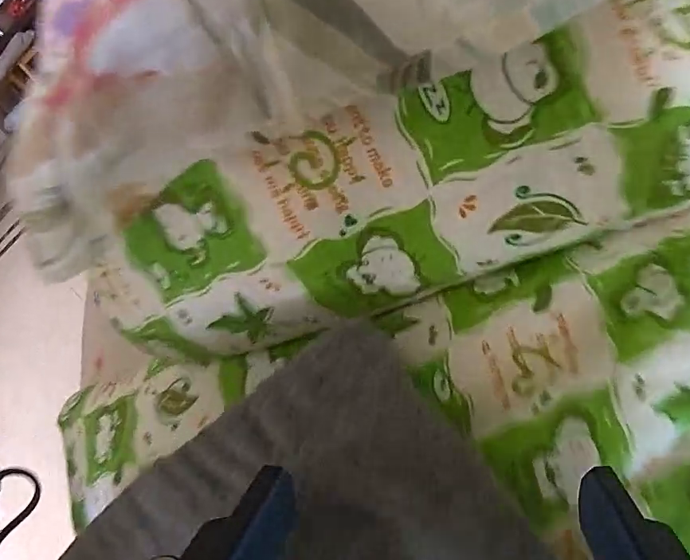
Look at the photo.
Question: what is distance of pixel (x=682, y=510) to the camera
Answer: 0.094 m

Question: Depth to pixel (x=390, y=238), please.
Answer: 0.129 m

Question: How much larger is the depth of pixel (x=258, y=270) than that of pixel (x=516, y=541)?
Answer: 0.038 m

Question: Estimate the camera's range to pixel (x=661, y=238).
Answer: 0.124 m

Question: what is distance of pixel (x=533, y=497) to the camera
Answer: 0.115 m

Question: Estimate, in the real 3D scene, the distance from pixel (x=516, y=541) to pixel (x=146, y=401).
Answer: 0.158 m

